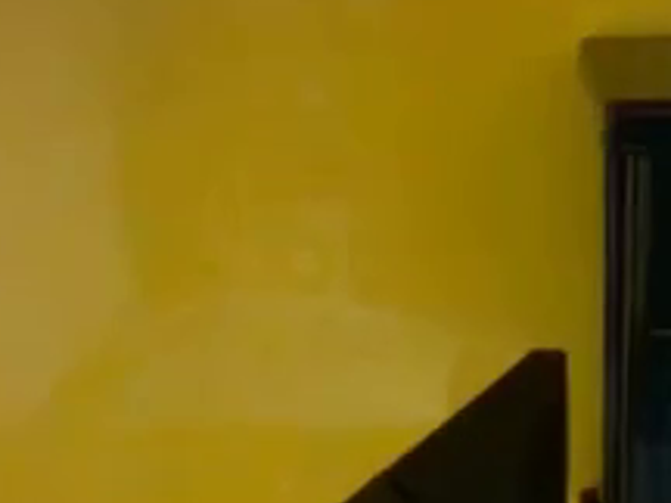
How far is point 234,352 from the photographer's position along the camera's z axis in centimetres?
13.0

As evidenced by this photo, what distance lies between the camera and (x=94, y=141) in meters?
0.12

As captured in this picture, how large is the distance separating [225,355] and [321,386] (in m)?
0.01

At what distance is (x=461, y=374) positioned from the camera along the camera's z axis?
12.6 centimetres

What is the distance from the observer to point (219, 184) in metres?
0.12

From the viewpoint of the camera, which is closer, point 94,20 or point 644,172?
point 644,172

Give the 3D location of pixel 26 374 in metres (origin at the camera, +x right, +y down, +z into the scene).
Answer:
(-0.036, 0.015, 0.136)

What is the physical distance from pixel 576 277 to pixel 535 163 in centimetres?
1.5

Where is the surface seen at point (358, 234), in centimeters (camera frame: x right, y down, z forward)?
(0.3, -0.2, 12.3)

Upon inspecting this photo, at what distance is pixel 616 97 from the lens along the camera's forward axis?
0.269 ft

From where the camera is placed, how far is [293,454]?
0.13 m

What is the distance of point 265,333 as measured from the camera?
0.13m

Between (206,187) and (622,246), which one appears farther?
(206,187)

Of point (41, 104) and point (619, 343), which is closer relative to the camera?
point (619, 343)

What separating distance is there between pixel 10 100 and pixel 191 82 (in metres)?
0.02

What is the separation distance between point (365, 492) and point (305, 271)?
0.171 feet

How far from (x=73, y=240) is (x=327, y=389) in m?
0.03

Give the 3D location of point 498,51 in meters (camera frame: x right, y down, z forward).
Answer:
(0.018, -0.022, 0.112)

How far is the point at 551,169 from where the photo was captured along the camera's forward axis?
0.12 metres

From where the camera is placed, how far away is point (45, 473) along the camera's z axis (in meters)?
0.14

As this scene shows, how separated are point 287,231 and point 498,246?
0.97 inches
